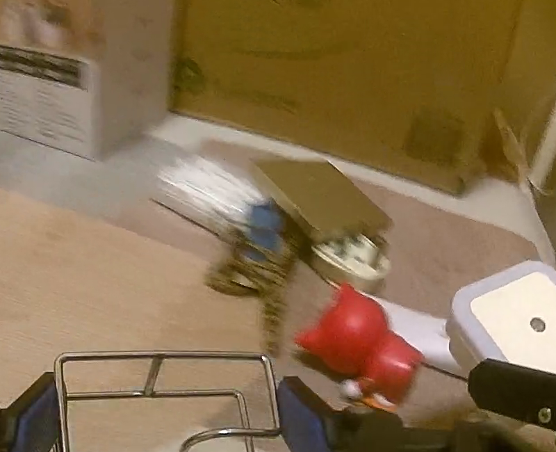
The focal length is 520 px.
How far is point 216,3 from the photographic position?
0.465 metres

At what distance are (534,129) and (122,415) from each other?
0.948 m

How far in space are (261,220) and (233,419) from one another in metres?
0.140

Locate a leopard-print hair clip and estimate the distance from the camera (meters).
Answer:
(252, 270), 0.336 meters

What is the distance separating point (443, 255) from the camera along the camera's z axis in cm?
42.0

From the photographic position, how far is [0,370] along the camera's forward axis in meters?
0.238

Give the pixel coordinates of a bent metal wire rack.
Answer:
(162, 375)

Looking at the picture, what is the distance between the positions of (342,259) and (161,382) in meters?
0.153

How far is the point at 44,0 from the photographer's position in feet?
1.182

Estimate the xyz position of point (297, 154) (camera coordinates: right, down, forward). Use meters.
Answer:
(0.020, -0.071, 0.511)

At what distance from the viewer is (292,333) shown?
31.4 centimetres

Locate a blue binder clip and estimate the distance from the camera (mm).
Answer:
[263, 222], 347 mm

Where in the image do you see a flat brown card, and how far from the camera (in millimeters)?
[318,197], 385 millimeters

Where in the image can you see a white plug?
(349, 254)

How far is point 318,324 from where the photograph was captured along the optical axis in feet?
0.940

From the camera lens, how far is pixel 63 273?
0.310m

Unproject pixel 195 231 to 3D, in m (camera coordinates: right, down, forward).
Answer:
(-0.060, 0.004, 0.376)

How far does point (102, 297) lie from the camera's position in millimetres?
301

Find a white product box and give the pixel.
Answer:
(75, 48)

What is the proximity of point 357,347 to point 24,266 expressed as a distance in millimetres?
212

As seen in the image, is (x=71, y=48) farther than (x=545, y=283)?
Yes

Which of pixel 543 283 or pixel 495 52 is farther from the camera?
pixel 495 52

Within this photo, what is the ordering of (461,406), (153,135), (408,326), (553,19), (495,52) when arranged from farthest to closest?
(553,19), (153,135), (495,52), (408,326), (461,406)
